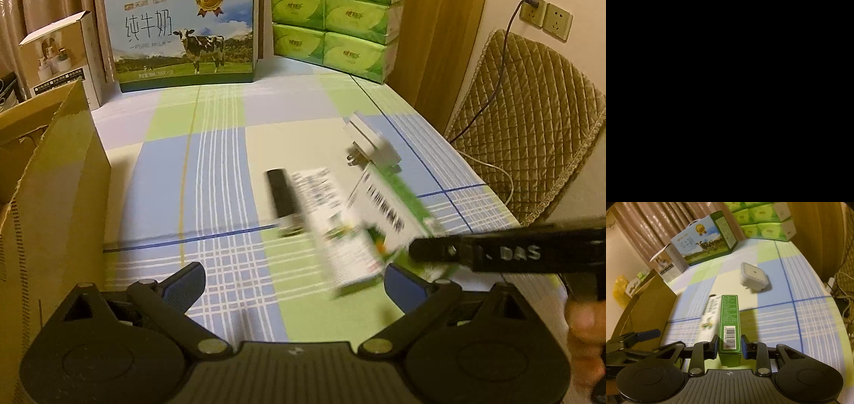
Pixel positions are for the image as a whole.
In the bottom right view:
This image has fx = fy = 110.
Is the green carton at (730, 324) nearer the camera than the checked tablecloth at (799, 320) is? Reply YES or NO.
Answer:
YES
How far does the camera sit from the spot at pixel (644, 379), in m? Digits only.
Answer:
0.040
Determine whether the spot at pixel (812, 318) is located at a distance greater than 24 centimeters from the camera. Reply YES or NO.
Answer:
NO
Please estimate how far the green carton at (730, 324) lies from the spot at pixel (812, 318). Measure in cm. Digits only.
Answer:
15.0
